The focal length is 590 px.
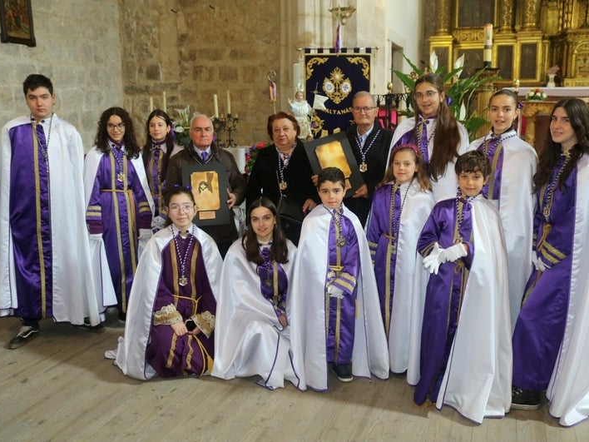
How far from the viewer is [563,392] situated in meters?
3.21

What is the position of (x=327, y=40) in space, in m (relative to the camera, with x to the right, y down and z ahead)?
(0.44, -2.40, 7.83)

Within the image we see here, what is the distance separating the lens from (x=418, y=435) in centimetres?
308

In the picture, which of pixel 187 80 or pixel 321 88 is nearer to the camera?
pixel 321 88

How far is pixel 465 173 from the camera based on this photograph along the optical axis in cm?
328

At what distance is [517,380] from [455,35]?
404 inches

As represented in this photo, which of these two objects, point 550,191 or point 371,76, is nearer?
point 550,191

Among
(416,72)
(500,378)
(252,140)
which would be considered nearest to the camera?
(500,378)

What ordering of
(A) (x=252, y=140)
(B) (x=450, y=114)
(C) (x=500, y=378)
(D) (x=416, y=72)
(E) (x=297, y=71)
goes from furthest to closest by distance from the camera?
(A) (x=252, y=140) > (E) (x=297, y=71) > (D) (x=416, y=72) > (B) (x=450, y=114) > (C) (x=500, y=378)

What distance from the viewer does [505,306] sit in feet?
10.7

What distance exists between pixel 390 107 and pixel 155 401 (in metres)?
3.54

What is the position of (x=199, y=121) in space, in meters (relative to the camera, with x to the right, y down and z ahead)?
(-0.70, -0.72, 4.31)

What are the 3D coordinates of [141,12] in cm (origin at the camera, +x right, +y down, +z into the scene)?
(-238, -326, 920)

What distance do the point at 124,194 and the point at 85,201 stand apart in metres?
0.29

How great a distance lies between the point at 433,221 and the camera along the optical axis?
3375mm

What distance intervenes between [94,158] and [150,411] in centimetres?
205

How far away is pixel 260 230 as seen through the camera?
12.5 ft

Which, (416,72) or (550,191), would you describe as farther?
(416,72)

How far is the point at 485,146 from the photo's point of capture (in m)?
3.71

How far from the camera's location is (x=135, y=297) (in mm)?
3845

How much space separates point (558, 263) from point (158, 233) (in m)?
2.46

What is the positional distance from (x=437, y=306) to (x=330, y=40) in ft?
17.6

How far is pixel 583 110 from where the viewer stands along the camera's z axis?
10.4ft
